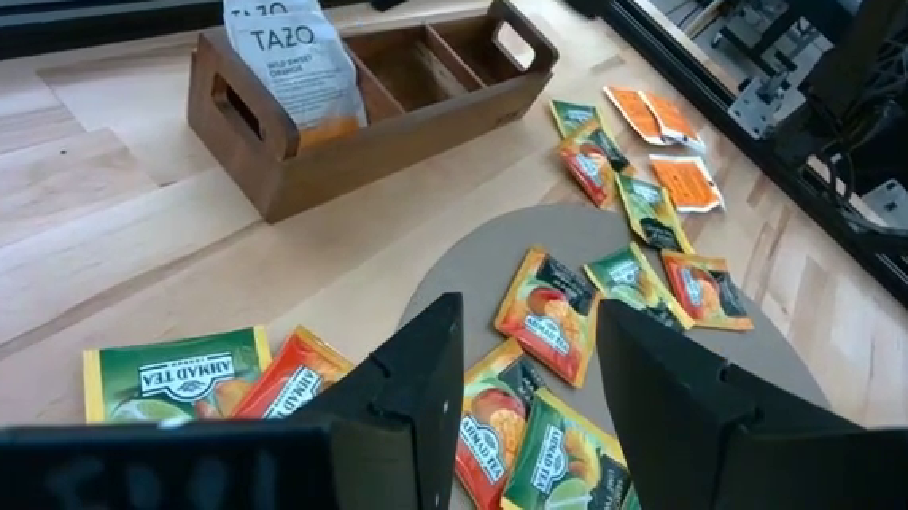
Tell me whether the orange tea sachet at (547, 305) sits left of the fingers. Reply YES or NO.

NO

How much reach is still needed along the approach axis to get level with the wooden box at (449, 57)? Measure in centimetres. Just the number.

27.6

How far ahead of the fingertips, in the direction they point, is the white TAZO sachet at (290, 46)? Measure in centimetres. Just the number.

18.7

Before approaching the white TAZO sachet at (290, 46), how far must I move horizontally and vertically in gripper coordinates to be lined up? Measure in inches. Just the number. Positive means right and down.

-4.6, -2.1

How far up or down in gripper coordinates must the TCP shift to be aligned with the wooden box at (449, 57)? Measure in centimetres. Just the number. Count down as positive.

-4.5

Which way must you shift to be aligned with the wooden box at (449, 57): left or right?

left

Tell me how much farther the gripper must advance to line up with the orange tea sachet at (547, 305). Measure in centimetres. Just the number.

18.9

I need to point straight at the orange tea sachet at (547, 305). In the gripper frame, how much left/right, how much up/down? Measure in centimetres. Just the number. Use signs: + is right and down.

2.4, 10.0

